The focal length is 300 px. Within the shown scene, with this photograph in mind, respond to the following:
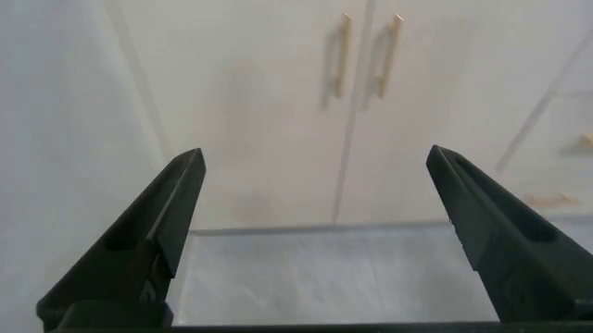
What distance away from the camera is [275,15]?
48.4 cm

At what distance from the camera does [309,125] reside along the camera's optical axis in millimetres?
643

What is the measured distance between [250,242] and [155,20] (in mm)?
704

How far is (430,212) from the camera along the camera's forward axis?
0.89 meters

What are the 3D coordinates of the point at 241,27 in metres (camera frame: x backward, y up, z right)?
(-0.494, 0.234, -0.088)

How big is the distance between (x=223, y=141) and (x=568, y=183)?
3.099ft

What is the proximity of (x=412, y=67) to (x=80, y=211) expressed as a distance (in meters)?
0.60

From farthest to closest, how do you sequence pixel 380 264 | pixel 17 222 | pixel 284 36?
1. pixel 380 264
2. pixel 284 36
3. pixel 17 222

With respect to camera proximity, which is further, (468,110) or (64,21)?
(468,110)

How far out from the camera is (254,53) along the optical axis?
525mm

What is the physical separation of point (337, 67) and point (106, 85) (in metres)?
0.39

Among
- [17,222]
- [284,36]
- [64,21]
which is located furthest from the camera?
[284,36]

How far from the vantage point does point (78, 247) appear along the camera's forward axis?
16.80 inches

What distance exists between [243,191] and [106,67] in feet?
1.33

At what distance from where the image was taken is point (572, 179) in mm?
832

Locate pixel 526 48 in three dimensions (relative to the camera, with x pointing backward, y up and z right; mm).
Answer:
(-550, 223, 425)

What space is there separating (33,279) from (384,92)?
603 millimetres

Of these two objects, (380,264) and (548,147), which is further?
(380,264)

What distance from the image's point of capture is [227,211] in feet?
2.71

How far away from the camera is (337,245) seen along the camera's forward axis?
3.261 feet

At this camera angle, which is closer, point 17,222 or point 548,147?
point 17,222

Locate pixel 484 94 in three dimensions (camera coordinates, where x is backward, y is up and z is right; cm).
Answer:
(-61.5, 15.4, 38.6)

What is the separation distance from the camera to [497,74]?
1.912 feet
